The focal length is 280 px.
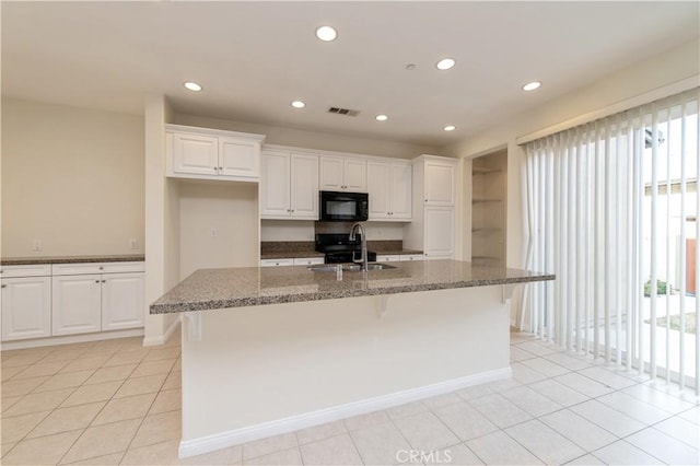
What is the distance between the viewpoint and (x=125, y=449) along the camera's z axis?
1.56 metres

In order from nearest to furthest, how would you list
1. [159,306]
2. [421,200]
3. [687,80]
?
[159,306], [687,80], [421,200]

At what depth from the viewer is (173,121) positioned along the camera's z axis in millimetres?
3410

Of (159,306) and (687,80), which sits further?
(687,80)

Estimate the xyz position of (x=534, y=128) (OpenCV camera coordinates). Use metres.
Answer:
(2.10, -1.19, 3.24)

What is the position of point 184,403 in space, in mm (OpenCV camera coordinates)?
(-889, 912, 1523)

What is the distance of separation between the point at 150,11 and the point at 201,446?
2649mm

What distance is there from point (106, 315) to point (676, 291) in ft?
17.5

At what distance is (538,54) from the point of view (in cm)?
225

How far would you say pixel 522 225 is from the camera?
3.40 m

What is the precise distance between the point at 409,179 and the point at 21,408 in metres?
4.56

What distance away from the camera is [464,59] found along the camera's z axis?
2.34 metres

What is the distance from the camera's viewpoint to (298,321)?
174 centimetres

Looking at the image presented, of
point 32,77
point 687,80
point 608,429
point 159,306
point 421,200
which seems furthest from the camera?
point 421,200

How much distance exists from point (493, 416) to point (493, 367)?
1.74ft

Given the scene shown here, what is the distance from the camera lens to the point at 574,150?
2.86m

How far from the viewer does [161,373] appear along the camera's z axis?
241 cm

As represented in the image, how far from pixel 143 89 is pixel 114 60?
0.48 meters

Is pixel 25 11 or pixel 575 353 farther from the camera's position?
pixel 575 353

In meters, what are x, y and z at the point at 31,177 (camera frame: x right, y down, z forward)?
(-3.58, -0.62, 3.19)

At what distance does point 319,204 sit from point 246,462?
2909mm

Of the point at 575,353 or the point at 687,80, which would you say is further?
the point at 575,353

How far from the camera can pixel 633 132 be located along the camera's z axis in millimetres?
2428
